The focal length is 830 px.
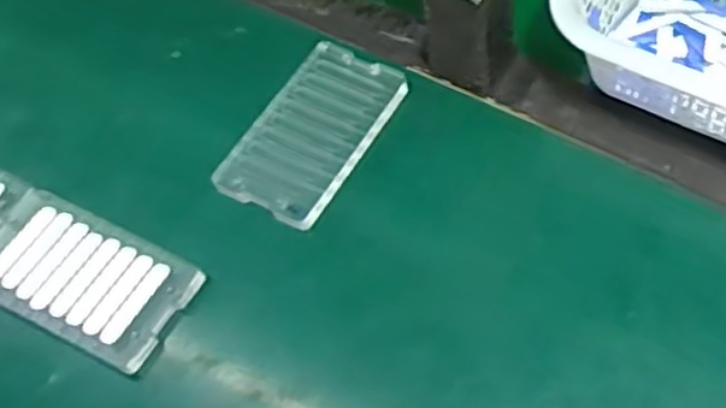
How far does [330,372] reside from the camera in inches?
18.69

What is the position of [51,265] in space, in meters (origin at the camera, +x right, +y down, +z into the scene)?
(-0.172, 0.035, 0.526)

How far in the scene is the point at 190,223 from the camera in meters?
0.54

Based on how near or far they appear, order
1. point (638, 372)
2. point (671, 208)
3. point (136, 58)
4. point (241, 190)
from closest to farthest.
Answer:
point (638, 372) → point (671, 208) → point (241, 190) → point (136, 58)

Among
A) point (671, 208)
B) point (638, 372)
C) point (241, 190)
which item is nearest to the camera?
point (638, 372)

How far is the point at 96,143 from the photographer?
1.948 feet

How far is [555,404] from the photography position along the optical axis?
43.9cm

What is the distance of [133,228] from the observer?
0.55 m

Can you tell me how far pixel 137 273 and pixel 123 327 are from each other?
0.03 meters

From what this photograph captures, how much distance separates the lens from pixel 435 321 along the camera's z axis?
0.47 meters

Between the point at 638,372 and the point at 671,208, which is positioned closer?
the point at 638,372

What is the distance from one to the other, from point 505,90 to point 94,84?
0.928ft

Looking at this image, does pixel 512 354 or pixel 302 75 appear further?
pixel 302 75

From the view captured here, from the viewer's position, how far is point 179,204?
551mm

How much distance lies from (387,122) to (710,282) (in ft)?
0.74

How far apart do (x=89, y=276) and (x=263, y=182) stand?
4.25 inches

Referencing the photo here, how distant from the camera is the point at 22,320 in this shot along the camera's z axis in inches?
20.31

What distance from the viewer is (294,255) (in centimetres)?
51.9

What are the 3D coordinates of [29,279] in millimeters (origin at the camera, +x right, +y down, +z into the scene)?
(-183, 43, 526)

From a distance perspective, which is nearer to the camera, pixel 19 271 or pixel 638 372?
pixel 638 372

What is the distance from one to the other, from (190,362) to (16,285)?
11.5 cm

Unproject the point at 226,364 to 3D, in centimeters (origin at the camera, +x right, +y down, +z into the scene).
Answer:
(-7.1, 8.9, 48.7)
